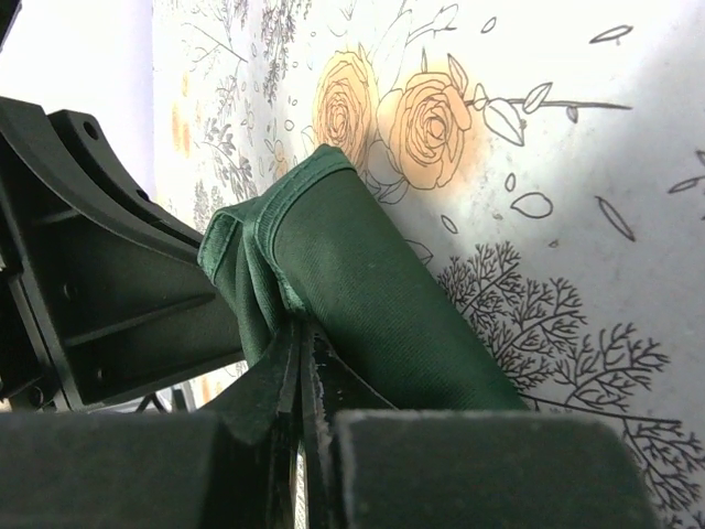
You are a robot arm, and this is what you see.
Lateral offset, tool tip to the cloth at (304, 250) (cm)?
Right: 0.1 cm

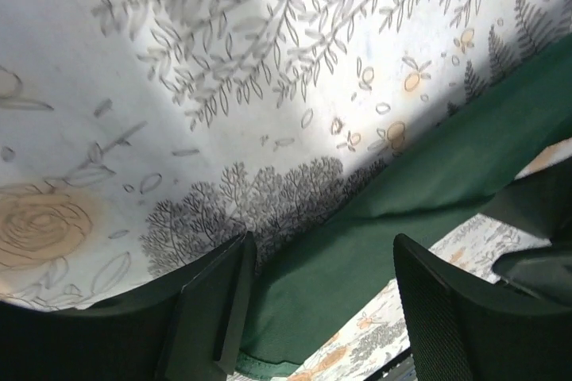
Lateral offset, tool tip to the dark green satin-like cloth napkin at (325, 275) (cm)?
Right: 0.2 cm

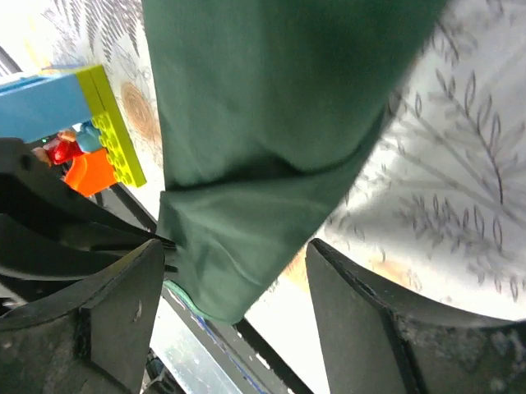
Lateral offset, tool tip to the cloth at (278, 70) (cm)?
Right: 1.5 cm

